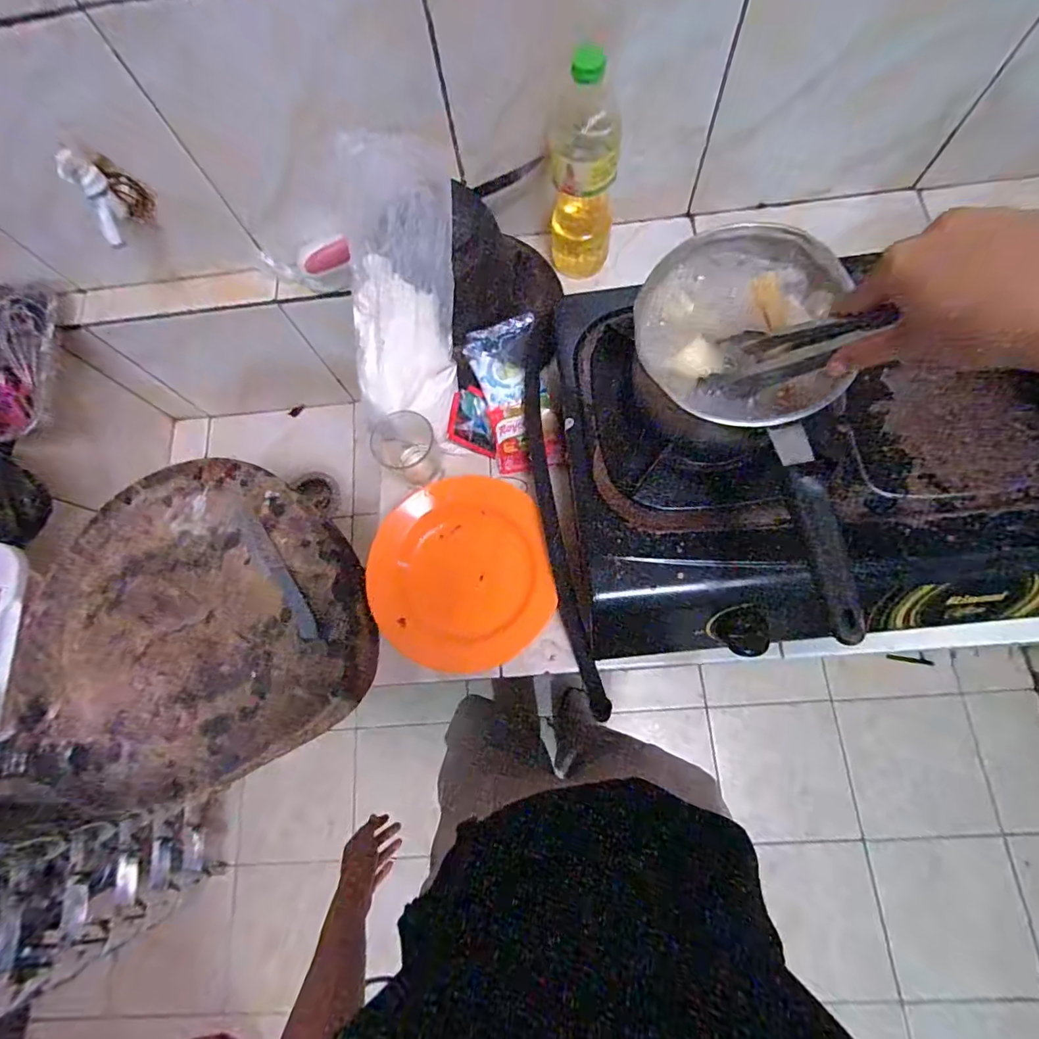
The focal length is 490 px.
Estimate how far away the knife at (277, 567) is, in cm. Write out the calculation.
Edges: (239, 511), (314, 640)
True span parallel to the image plane ≈ 16.2 cm
Apparent span = √((314 − 239)² + (640 − 511)²) = 149 px
Distance from the camera = focal length × true span / apparent span = 490 × 16.2 / 149 = 53.3 cm
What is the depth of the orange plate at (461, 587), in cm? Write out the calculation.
Edges: (461, 475), (461, 676)
True span parallel to the image plane ≈ 22.5 cm
Apparent span = 676 − 475 = 201 px
Distance from the camera = focal length × true span / apparent span = 490 × 22.5 / 201 = 54.9 cm
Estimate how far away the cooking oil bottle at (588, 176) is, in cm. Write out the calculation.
Edges: (591, 43), (575, 280)
True span parallel to the image plane ≈ 26.3 cm
Apparent span = √((591 − 575)² + (280 − 43)²) = 238 px
Distance from the camera = focal length × true span / apparent span = 490 × 26.3 / 238 = 54.1 cm
